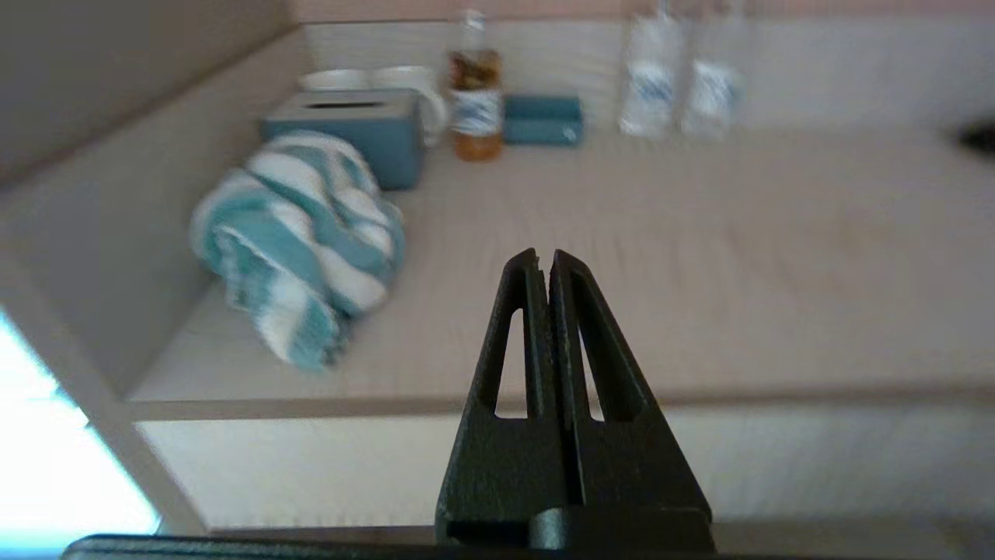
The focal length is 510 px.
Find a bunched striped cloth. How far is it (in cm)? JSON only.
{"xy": [295, 244], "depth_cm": 37.6}
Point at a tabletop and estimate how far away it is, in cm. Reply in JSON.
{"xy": [623, 256], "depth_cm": 48.4}
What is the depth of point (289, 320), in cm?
37.2
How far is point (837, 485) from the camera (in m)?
0.40
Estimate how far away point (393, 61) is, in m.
0.70
